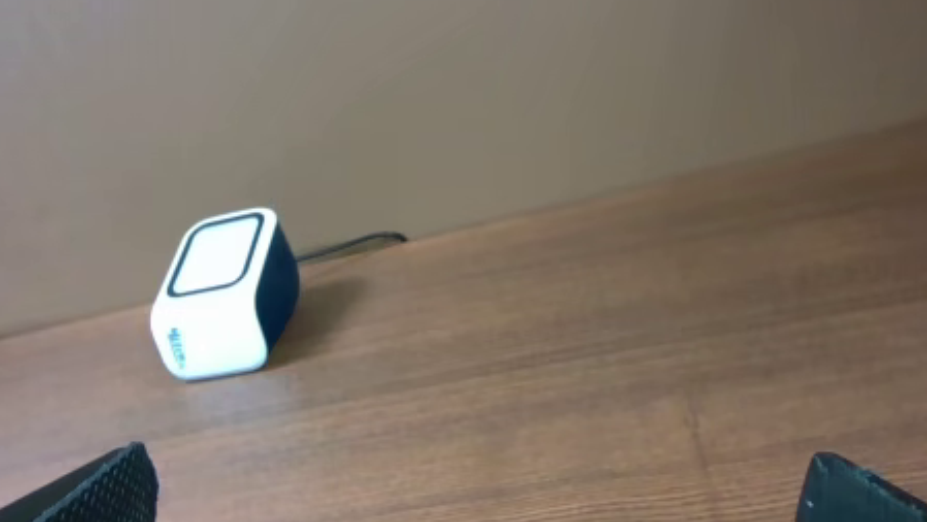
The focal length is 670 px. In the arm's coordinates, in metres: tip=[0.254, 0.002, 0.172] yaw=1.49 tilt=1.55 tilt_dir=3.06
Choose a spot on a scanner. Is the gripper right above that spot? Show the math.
Scanner: at (221, 322)
Spot straight below the gripper: below the image
Offset right in the image ≈ -0.233 m
Offset up in the image ≈ 0.343 m
Image right, in the arm's axes = (cos(yaw), sin(yaw)) = (cos(1.49), sin(1.49)) = (0.081, 0.997)
Image up, in the arm's axes = (-sin(yaw), cos(yaw)) = (-0.997, 0.081)
Move = offset right × image right + offset up × image up = -0.233 × (0.081, 0.997) + 0.343 × (-0.997, 0.081) = (-0.361, -0.205) m
New position = tip + move = (0.254, 0.002) + (-0.361, -0.205) = (-0.107, -0.203) m
Length of the move = √((-0.361)² + (-0.205)²) = 0.415 m
Lined up (within 0.02 m)? 0.415 ≥ 0.02, so no
